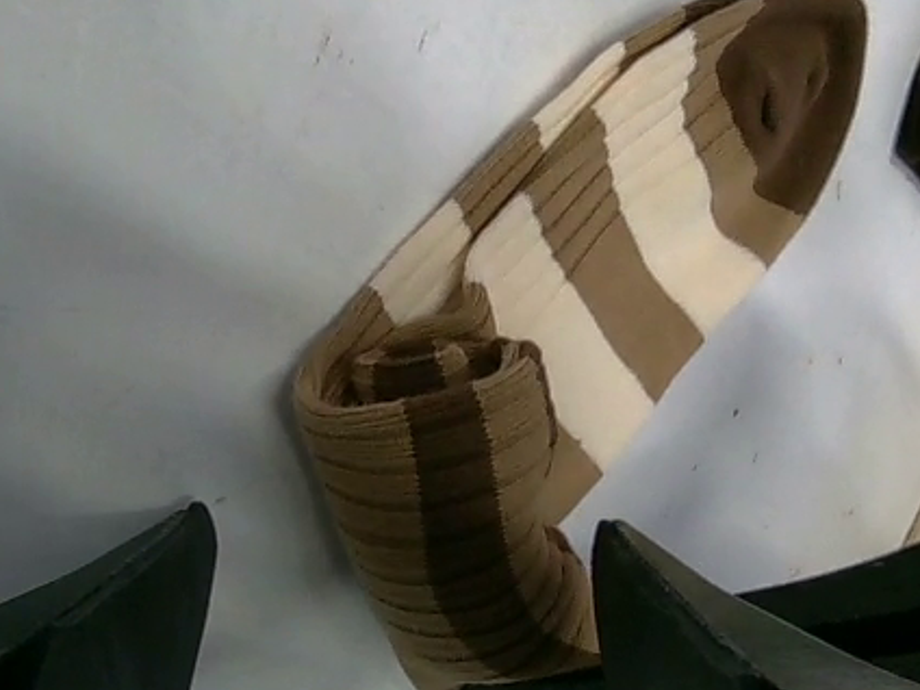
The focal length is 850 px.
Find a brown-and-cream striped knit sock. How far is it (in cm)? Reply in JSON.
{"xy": [508, 350], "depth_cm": 14.8}
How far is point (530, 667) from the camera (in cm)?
16.9
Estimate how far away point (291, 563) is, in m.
0.169
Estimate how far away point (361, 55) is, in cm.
14.5
